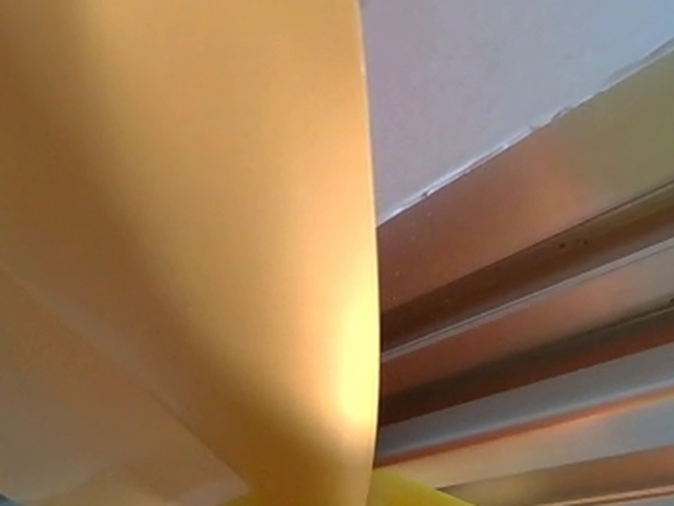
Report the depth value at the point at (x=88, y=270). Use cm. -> about 10.8 cm
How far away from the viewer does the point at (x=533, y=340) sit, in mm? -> about 121 mm
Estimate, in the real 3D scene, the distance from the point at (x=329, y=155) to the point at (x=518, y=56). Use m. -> about 0.023 m
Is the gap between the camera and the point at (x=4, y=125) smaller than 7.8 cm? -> no
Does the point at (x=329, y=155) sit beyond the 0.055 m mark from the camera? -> yes
